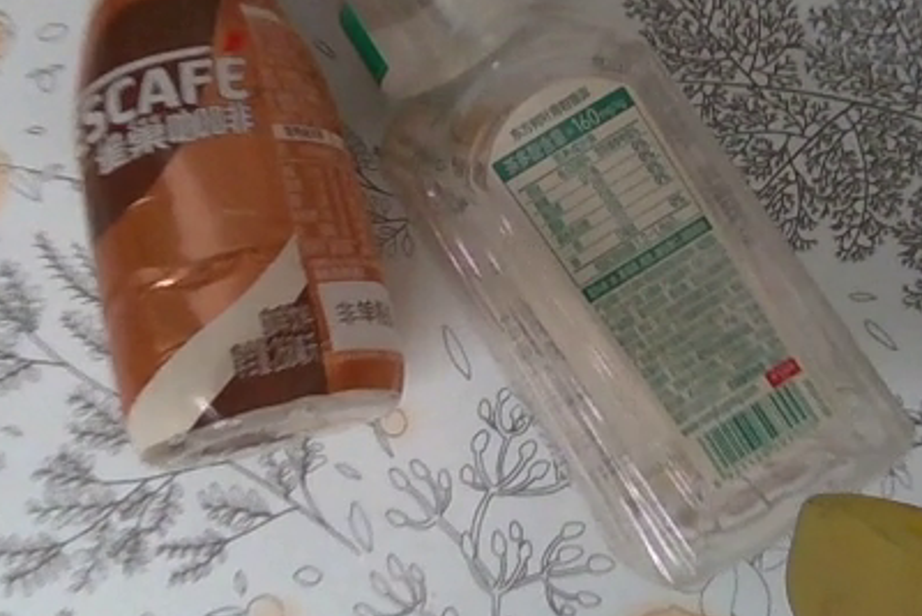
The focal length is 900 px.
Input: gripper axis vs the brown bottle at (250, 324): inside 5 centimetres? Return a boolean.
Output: true
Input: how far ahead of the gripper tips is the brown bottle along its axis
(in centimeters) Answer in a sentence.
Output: The brown bottle is 6.7 centimetres ahead.
